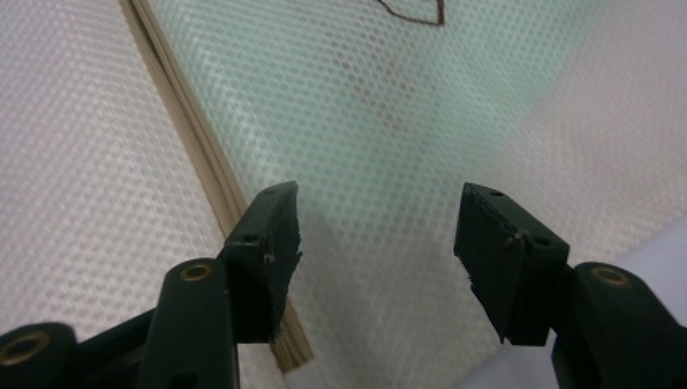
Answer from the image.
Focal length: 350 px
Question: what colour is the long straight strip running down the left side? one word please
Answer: tan

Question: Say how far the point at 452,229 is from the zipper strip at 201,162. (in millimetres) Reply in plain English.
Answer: A straight line from the point at 452,229 to the zipper strip at 201,162 would be 103 mm long.

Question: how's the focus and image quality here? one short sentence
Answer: it's a bit soft and grainy, but the main shapes are still clear.

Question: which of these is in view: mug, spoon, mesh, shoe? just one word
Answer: mesh

